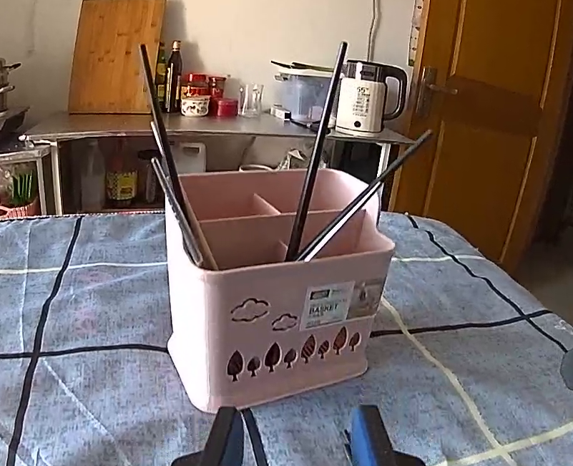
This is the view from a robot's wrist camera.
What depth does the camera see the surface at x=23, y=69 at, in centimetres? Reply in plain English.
The estimated depth of the surface at x=23, y=69 from the camera is 134.4cm.

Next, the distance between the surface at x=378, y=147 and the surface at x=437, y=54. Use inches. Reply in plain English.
From the surface at x=378, y=147 to the surface at x=437, y=54 it is 16.1in.

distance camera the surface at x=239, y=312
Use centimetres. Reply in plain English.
The surface at x=239, y=312 appears at a camera distance of 26.2cm.

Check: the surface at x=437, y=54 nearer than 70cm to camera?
no

